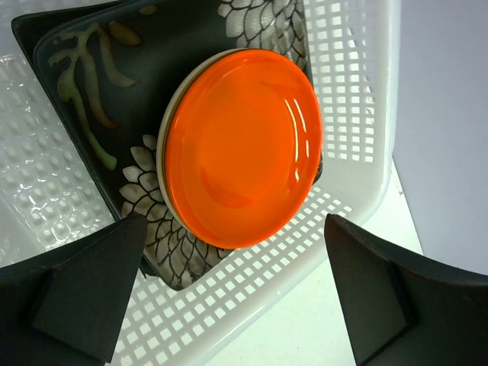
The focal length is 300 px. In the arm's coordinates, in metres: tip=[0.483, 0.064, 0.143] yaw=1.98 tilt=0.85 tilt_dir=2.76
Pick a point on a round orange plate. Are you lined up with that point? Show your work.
Round orange plate: at (244, 146)
Spot straight below the gripper: (179, 189)
Error right in the picture ~ 0.061 m
Error up in the picture ~ 0.019 m
Picture right, in the arm's axes = (cos(yaw), sin(yaw)) = (cos(1.98), sin(1.98)) = (-0.398, 0.917)
Picture up, in the arm's axes = (-sin(yaw), cos(yaw)) = (-0.917, -0.398)
Move = error right * picture right + error up * picture up = 0.061 * (-0.398, 0.917) + 0.019 * (-0.917, -0.398) = (-0.042, 0.048) m
Goal = tip + move = (0.483, 0.064) + (-0.042, 0.048) = (0.441, 0.112) m
Distance to move = sqrt((-0.042)**2 + 0.048**2) = 0.064 m
Lined up (within 0.02 m)? 0.064 >= 0.02, so no
